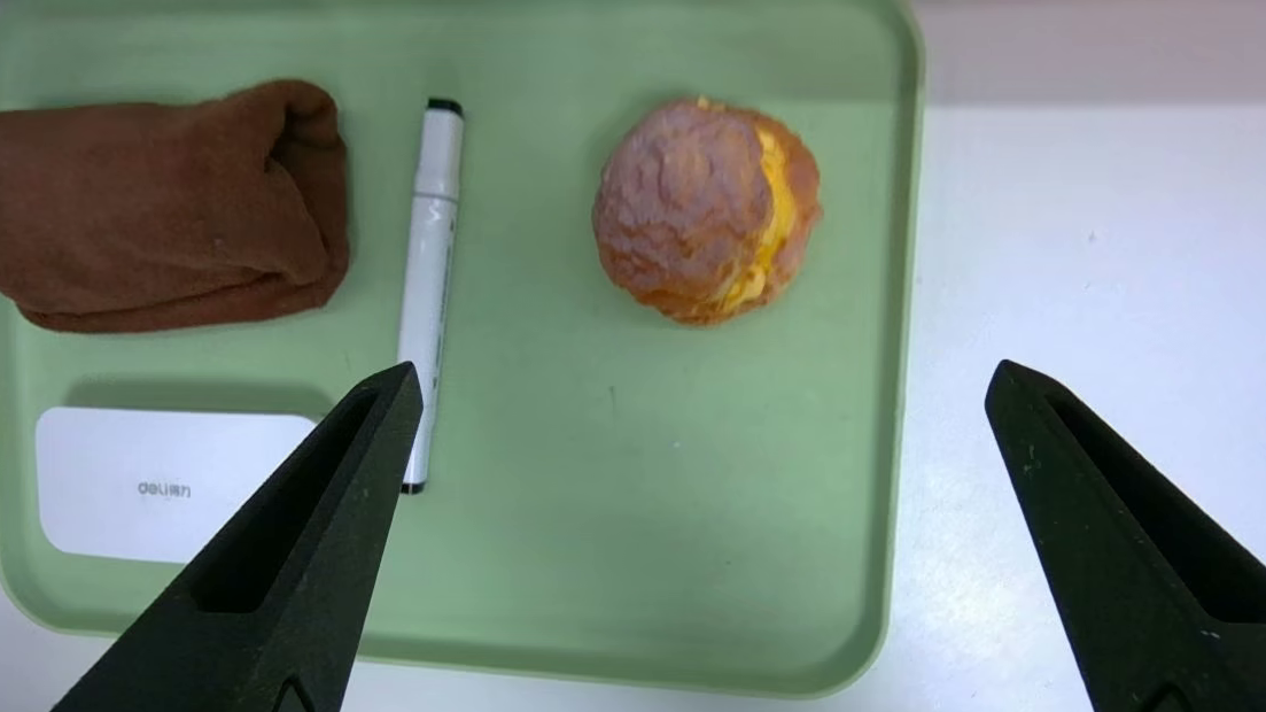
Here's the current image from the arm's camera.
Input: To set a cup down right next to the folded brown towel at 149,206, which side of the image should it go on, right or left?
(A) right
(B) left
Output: B
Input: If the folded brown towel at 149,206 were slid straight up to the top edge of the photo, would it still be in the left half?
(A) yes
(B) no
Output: A
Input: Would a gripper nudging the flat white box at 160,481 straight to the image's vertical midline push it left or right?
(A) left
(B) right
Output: B
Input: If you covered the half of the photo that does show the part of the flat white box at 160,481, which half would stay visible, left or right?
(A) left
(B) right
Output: B
